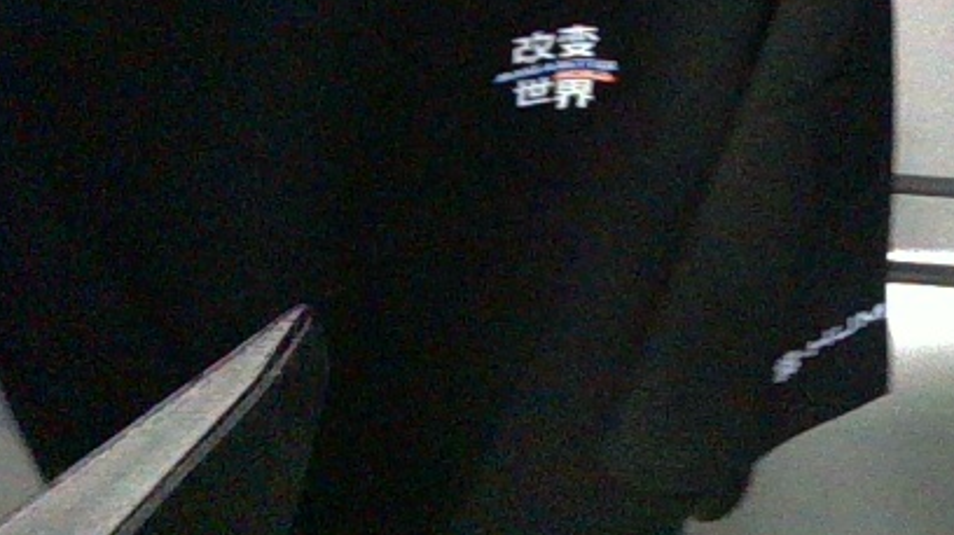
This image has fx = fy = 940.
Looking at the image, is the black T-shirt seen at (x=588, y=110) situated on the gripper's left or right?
Left
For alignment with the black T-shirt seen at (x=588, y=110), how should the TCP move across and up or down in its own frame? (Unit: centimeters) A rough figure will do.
2 centimeters left, 9 centimeters down
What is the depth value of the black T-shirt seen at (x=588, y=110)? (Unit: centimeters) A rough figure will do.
36 centimeters
